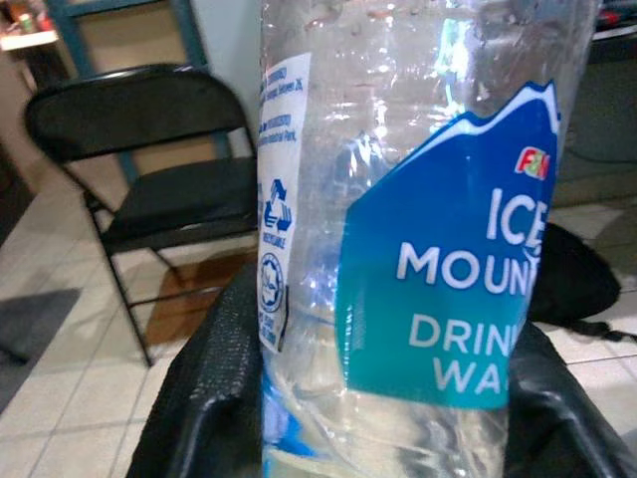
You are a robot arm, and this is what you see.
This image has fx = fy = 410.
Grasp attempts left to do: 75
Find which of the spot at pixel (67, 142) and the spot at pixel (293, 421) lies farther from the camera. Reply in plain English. Of the spot at pixel (67, 142) and the spot at pixel (293, 421), the one farther from the camera is the spot at pixel (67, 142).
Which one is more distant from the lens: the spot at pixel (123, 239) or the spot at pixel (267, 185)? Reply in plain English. Of the pair the spot at pixel (123, 239) and the spot at pixel (267, 185), the one farther out is the spot at pixel (123, 239).
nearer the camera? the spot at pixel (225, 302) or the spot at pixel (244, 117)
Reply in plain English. Between the spot at pixel (225, 302) and the spot at pixel (244, 117), the one more in the foreground is the spot at pixel (225, 302).
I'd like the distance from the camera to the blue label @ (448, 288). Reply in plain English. Looking through the camera, the blue label @ (448, 288) is about 5.8 centimeters away.
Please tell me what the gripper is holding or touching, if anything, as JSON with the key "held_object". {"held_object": "clear plastic water bottle"}
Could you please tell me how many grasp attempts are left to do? 75 grasp attempts
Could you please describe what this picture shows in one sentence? A clear plastic bottle of Ice Mountain drinking water fills the foreground, with a black folding chair on a pale tiled floor behind it.
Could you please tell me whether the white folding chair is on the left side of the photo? It's on the left, but it's black.
